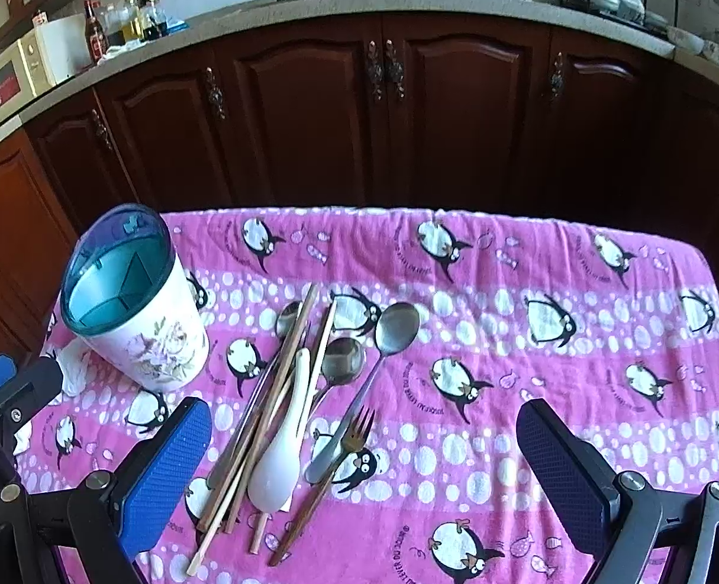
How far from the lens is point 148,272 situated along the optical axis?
0.304 m

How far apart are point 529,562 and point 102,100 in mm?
1263

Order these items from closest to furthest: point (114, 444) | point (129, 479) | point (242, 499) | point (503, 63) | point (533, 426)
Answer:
point (129, 479)
point (533, 426)
point (242, 499)
point (114, 444)
point (503, 63)

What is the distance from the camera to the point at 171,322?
269 mm

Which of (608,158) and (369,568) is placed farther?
(608,158)

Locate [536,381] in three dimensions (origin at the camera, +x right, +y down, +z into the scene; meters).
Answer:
(0.154, 0.077, 0.286)

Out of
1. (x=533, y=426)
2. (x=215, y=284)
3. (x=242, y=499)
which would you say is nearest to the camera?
(x=533, y=426)

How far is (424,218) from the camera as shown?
1.191 feet

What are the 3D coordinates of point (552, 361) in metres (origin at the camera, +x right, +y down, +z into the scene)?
(0.177, 0.063, 0.297)

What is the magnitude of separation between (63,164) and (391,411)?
131.2cm

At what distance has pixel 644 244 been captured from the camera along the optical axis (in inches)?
12.46

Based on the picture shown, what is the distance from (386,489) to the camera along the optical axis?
0.783ft

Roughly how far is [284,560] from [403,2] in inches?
35.91

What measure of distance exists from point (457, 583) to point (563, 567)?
0.262ft

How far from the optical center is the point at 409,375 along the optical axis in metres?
0.305

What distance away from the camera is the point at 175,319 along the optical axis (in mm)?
274

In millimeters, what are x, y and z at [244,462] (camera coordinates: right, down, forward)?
(-91, 134, 255)

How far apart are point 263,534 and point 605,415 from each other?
29.1cm

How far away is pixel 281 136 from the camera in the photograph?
2.876ft

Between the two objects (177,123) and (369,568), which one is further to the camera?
(177,123)

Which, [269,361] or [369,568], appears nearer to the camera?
[369,568]

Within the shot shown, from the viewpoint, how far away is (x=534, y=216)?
1001mm

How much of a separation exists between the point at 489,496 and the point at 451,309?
178 mm
